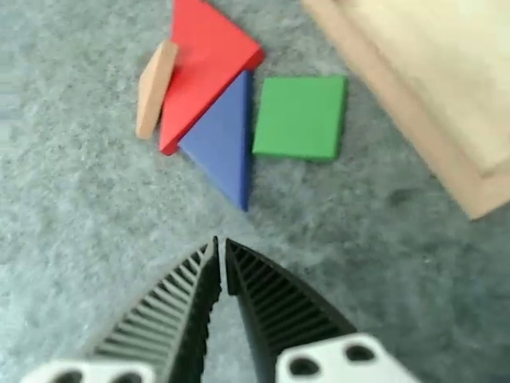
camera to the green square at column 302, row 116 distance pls ~14.6 centimetres
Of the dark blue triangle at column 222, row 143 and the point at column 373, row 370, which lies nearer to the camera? the point at column 373, row 370
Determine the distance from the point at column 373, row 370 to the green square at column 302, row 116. ~10.2 centimetres
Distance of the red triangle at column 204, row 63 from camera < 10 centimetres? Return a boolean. false
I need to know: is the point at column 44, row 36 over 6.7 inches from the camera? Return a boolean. true
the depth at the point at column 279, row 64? ~16.5 centimetres
